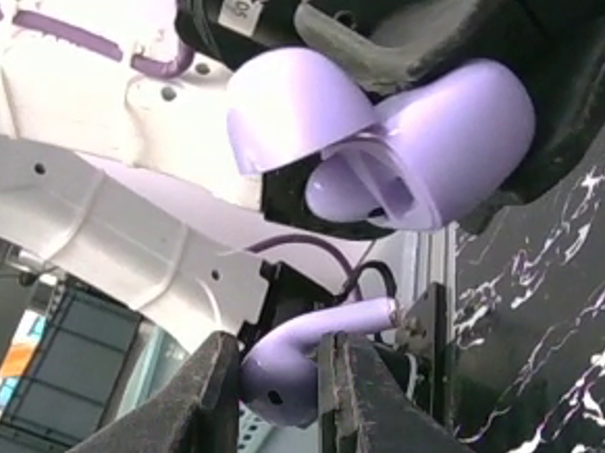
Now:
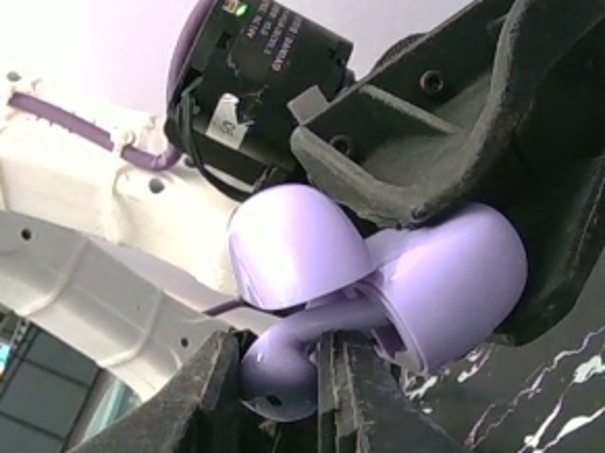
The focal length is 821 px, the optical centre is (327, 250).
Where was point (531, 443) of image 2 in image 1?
[598, 362]
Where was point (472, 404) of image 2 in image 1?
[527, 333]
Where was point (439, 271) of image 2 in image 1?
moved
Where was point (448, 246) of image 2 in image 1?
moved
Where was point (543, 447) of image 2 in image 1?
out of view
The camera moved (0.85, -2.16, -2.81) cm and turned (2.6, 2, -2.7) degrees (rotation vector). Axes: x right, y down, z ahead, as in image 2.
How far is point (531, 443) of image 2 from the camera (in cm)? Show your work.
Same point in image 1: (598, 362)
Lens distortion: small
Without the rotation = (598, 362) rotated by (-2.6, -2, 2.7) degrees = (562, 411)
Disparity in y = 411 - 443 = -32 px
Pixels from centre = 411 - 250 = 161 px
Depth = (focal length * move down - pixels from centre * move ahead) / disparity = (821 * (-2.16) - 161 * (-2.81)) / (-32) = (-1773.36 - (-452.41)) / (-32) = -1320.95 / (-32) = 41.3 cm
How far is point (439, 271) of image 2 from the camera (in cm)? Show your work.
Same point in image 1: it moved, so can't triangulate
Depth by eye ~ 14.0 cm
